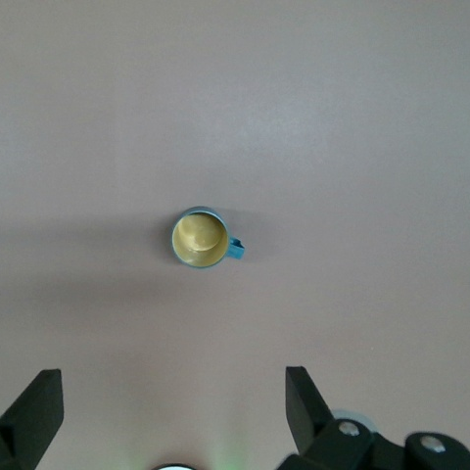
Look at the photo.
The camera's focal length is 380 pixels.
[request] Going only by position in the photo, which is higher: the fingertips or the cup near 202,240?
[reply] the cup near 202,240
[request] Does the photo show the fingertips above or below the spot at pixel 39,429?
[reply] above
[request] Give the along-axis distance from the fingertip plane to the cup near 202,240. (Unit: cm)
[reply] about 44.9 centimeters
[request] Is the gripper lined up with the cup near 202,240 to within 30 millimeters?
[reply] yes
